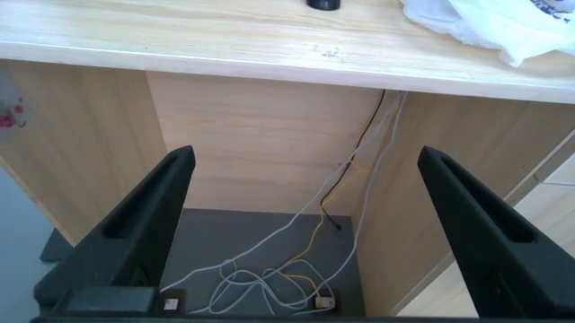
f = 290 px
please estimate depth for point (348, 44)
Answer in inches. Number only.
13.7
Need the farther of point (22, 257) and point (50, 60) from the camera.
point (22, 257)
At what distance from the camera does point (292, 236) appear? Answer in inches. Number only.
47.6
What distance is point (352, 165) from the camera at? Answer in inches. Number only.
41.9
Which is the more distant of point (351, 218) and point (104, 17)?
point (351, 218)
